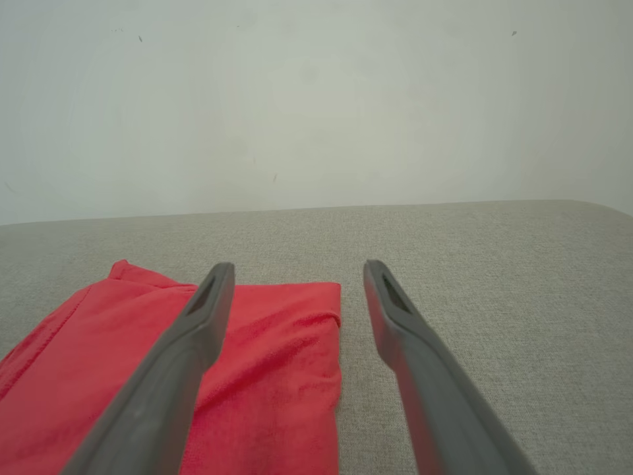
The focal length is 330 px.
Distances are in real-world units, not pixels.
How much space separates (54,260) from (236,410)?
1.090 feet

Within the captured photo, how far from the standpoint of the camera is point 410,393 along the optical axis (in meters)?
0.071

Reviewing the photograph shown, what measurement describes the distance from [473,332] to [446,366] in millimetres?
175

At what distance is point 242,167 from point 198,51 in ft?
0.621

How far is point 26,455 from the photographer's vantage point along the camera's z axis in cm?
13.7

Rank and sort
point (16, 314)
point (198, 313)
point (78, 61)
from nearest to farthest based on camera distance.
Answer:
point (198, 313)
point (16, 314)
point (78, 61)

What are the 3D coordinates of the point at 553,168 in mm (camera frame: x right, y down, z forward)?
(394, -115, 541)

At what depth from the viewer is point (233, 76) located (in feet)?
1.747

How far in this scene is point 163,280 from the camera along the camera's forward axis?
0.847 ft

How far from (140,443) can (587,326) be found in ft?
0.913

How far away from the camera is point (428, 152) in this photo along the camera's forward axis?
55.2cm

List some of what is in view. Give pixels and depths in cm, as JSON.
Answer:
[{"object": "folded garment", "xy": [85, 370], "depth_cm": 17.9}]

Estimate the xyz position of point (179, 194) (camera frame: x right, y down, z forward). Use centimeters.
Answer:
(-26.6, -8.3, 62.8)

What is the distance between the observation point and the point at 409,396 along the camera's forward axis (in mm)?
71

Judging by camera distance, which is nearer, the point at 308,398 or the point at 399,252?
the point at 308,398

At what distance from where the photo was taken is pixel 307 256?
1.056 feet

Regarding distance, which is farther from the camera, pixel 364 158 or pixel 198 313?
pixel 364 158

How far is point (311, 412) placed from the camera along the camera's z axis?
0.536 feet
